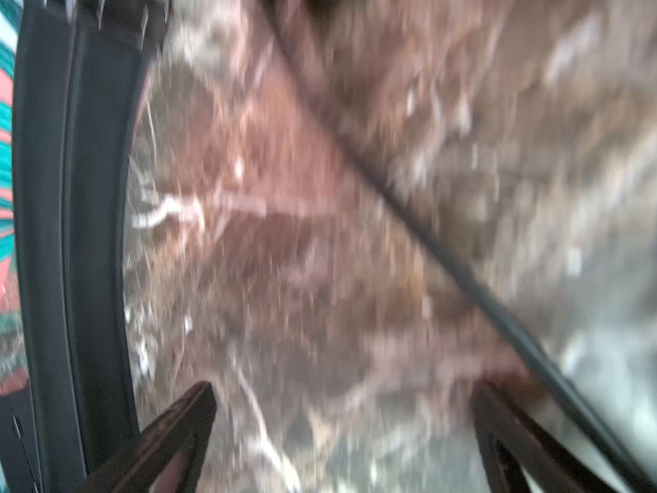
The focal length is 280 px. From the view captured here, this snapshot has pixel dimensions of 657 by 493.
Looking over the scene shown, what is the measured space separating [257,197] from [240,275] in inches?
1.60

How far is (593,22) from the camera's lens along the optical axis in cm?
7.0

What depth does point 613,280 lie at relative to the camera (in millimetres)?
73

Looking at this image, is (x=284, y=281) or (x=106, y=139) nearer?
(x=284, y=281)

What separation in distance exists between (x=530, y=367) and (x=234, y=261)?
5.32 inches

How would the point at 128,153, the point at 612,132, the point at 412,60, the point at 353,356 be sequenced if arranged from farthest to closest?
1. the point at 128,153
2. the point at 353,356
3. the point at 412,60
4. the point at 612,132

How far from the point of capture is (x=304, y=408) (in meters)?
0.137

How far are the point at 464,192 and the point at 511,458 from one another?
7.7 centimetres

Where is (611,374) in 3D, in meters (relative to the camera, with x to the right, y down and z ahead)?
(0.080, 0.034, 0.075)

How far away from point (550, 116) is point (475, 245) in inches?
1.60

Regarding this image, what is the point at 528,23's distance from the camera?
77 mm

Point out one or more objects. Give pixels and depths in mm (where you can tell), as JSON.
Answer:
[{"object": "black strap", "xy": [68, 214], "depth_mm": 224}, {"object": "thin black cable", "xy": [444, 248]}]

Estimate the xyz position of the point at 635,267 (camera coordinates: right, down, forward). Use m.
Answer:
(0.083, 0.005, 0.071)

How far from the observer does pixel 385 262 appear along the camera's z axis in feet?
0.352

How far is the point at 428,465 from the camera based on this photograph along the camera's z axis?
107 millimetres

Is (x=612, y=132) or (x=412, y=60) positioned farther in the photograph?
(x=412, y=60)

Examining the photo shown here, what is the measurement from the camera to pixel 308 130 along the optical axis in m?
0.119

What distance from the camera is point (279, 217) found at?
0.133 meters
